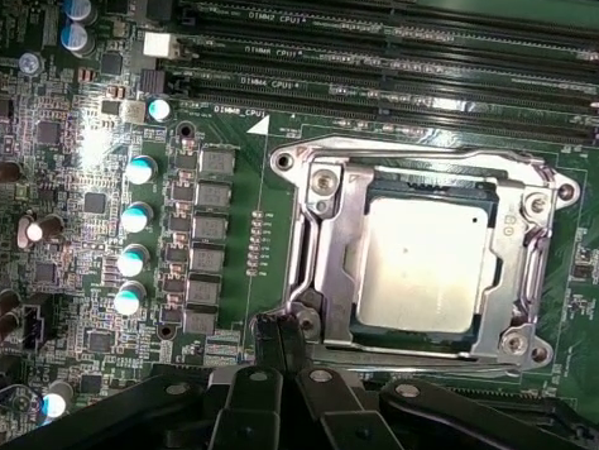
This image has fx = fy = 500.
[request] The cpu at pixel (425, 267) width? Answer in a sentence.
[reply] In reality, the cpu at pixel (425, 267) is 0.040 m wide.
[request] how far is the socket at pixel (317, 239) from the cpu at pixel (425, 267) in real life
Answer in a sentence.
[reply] Between the cpu at pixel (425, 267) and the socket at pixel (317, 239), the distance is 0.036 m.
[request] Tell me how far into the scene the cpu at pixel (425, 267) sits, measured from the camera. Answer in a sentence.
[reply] In this image, the depth of the cpu at pixel (425, 267) is roughly 0.160 m.
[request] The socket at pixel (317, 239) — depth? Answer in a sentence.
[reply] The z-distance from the camera to the socket at pixel (317, 239) is 0.161 m.
